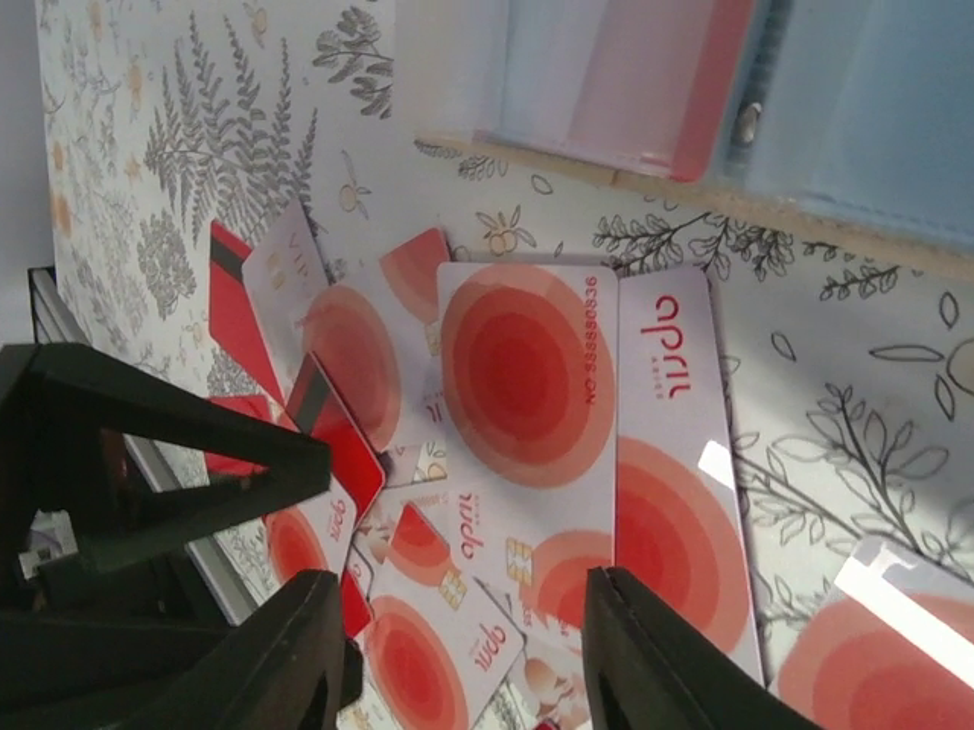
If the wrist camera were aimed at the white red-dot card at (528, 315), which way should it pan to aim at the red credit card at (318, 411), left or right?
Options: left | right
left
If image x increased to the left instead, would the x of the red credit card at (318, 411) minus the x of the white red-dot card at (528, 315) be negative or positive?
Options: negative | positive
positive
If a depth image from this camera shows near things brighter, would the red credit card at (318, 411) appear brighter than the white red-dot card at (528, 315)?
Options: no | yes
no
